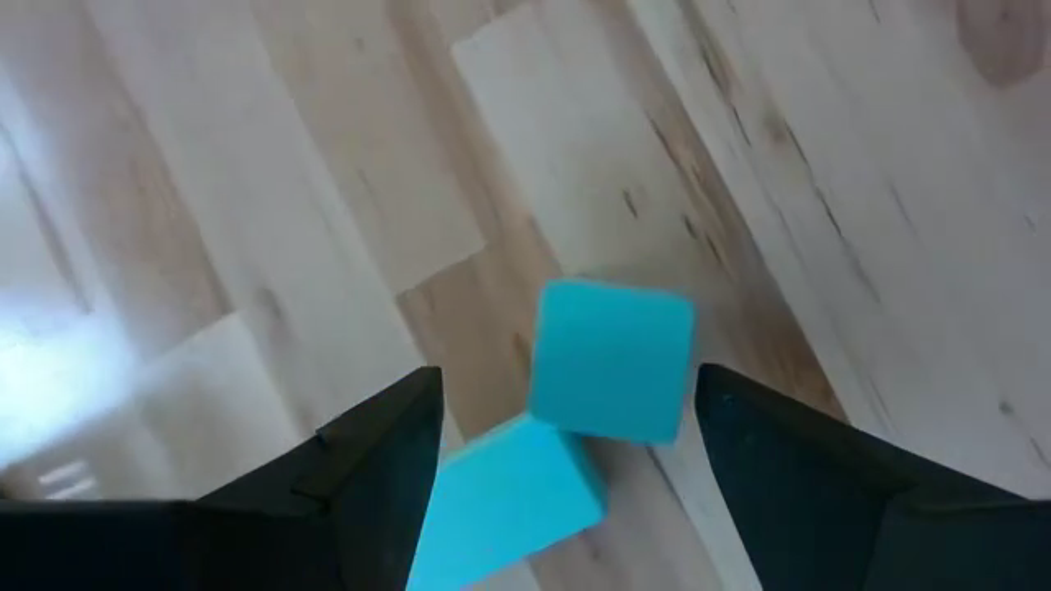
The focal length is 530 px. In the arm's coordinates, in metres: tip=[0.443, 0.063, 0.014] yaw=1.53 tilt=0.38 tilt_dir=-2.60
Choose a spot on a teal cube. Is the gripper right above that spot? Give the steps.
Teal cube: at (614, 330)
Where the gripper would land: (578, 393)
Gap right in the image ≈ 0.008 m
Gap up in the image ≈ 0.014 m
Image right, in the arm's axes = (cos(yaw), sin(yaw)) = (cos(1.53), sin(1.53)) = (0.041, 0.999)
Image up, in the arm's axes = (-sin(yaw), cos(yaw)) = (-0.999, 0.041)
Move = gap right · image right + gap up · image up = 0.008 · (0.041, 0.999) + 0.014 · (-0.999, 0.041) = (-0.014, 0.009) m
New position = tip + move = (0.443, 0.063) + (-0.014, 0.009) = (0.429, 0.072) m
Distance to move = √((-0.014)² + 0.009²) = 0.017 m
Lined up (within 0.02 m)? 0.017 < 0.02, so yes
